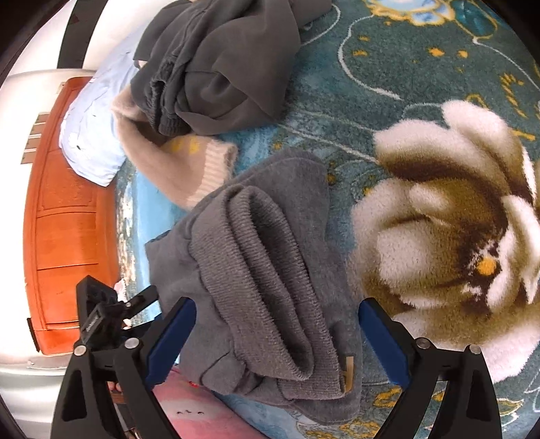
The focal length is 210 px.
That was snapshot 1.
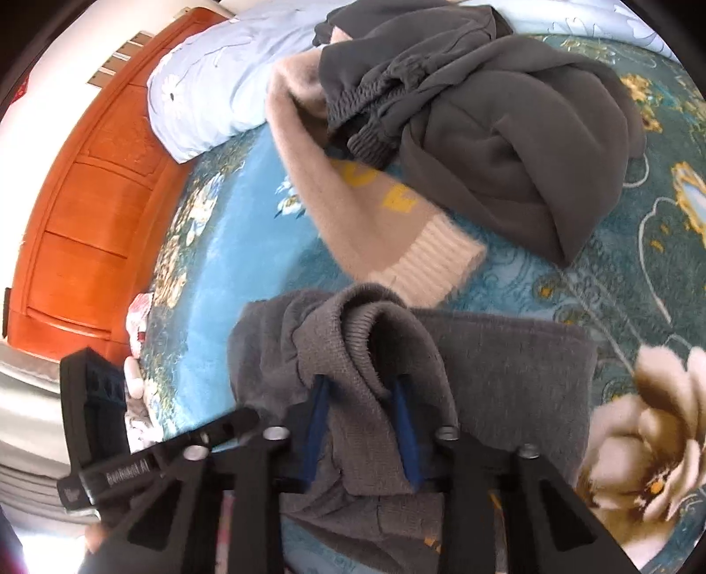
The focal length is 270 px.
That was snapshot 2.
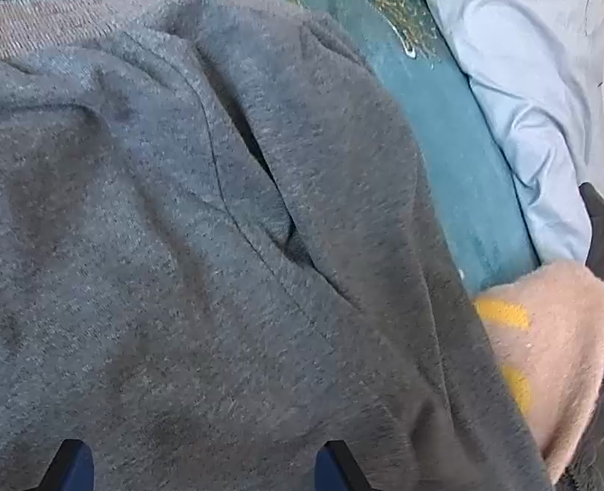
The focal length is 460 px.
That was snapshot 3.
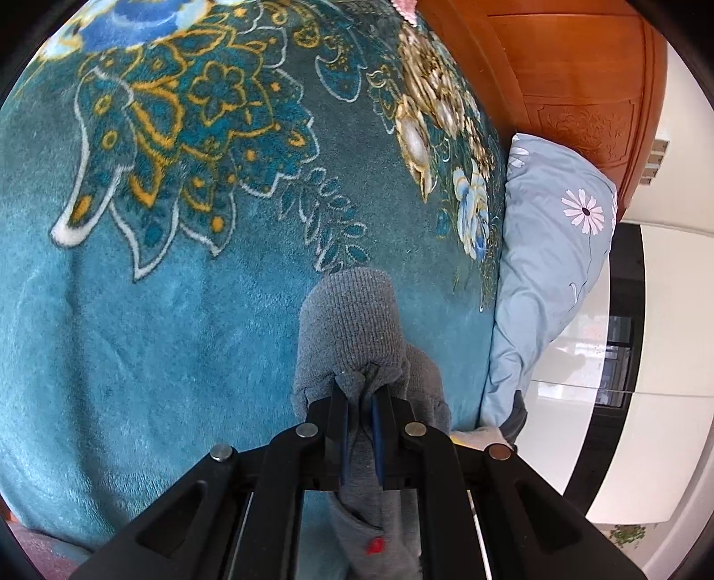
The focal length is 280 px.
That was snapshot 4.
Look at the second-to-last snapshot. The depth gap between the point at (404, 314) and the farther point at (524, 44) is 25.5 cm.
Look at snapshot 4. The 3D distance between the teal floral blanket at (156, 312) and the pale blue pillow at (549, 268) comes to 69.4 cm.
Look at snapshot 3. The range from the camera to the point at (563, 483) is 29.6 cm.
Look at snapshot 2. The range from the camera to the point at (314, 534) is 16.0 cm.
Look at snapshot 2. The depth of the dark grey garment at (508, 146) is 13.8 cm.
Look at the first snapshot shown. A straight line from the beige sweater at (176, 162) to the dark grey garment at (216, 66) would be 13.7 cm long.
